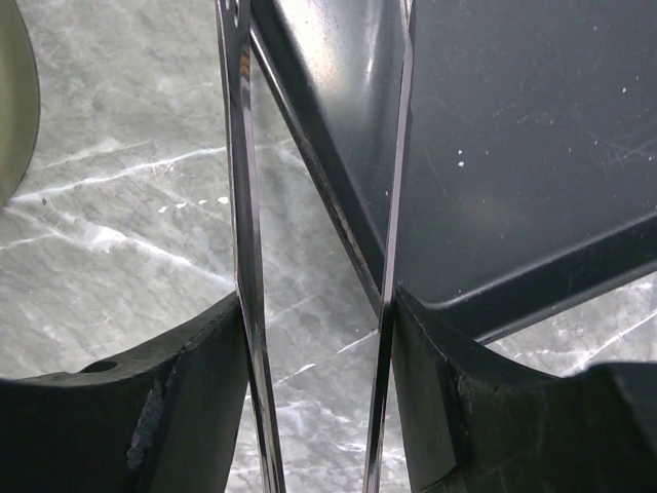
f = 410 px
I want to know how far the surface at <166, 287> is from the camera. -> 0.204 m
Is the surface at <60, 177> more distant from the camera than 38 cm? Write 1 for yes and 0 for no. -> 0
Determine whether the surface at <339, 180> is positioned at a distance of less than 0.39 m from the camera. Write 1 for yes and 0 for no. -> 1
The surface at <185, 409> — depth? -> 0.080 m
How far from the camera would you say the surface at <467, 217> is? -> 0.204 m
